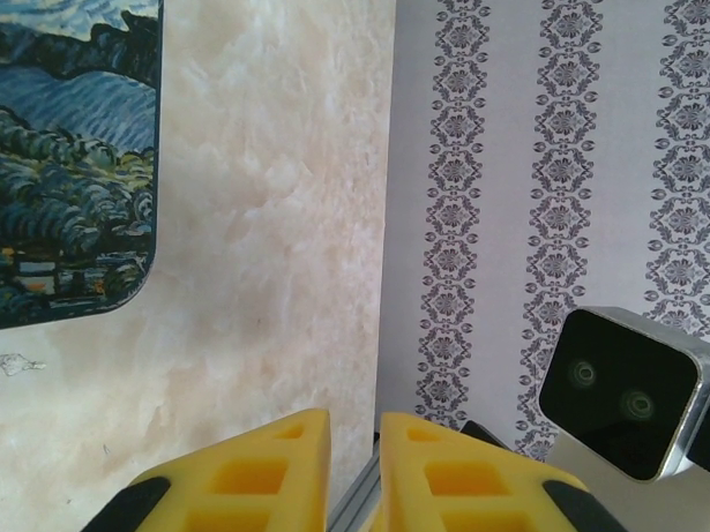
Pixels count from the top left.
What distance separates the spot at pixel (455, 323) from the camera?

23.9 inches

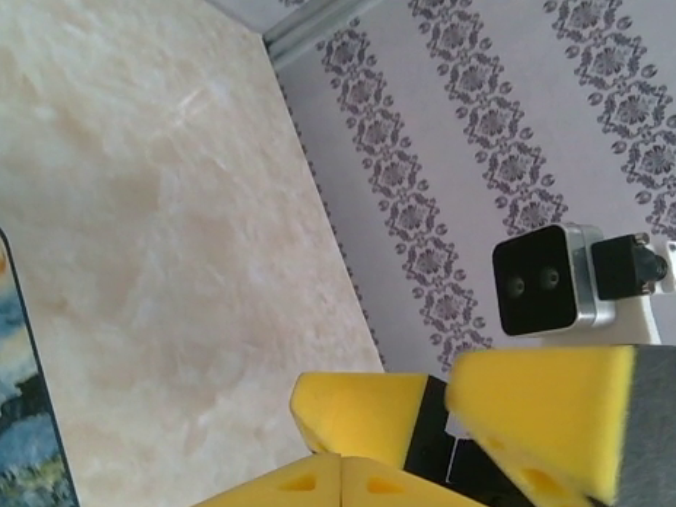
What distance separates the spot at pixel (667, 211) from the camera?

23.1 inches

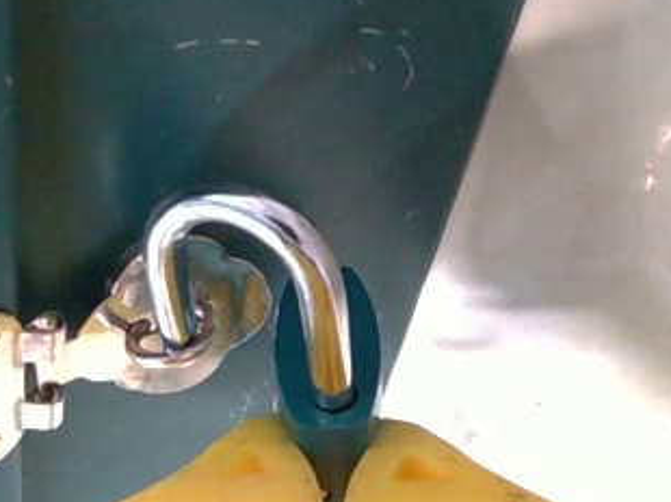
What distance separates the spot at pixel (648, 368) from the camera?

3.9 inches

